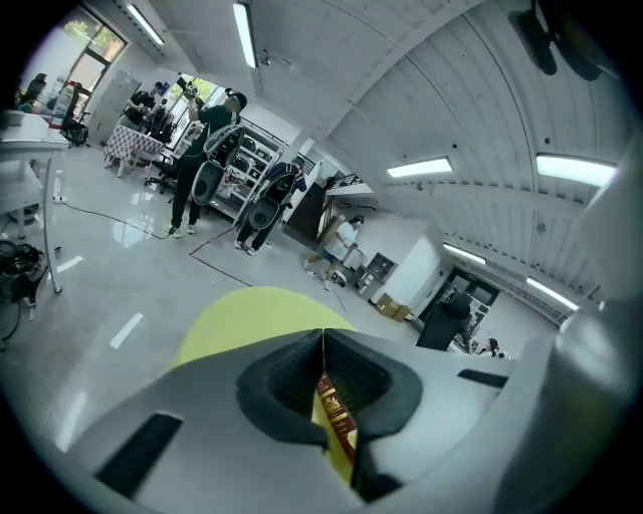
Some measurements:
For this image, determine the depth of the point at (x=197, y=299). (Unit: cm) 97.5 centimeters
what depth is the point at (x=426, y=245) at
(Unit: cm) 363.7 centimeters
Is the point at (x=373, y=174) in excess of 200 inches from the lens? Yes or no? no
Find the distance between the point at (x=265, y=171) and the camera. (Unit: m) 2.573 meters
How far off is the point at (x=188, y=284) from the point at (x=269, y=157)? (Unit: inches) 107.5 inches
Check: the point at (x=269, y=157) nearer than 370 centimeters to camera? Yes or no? yes
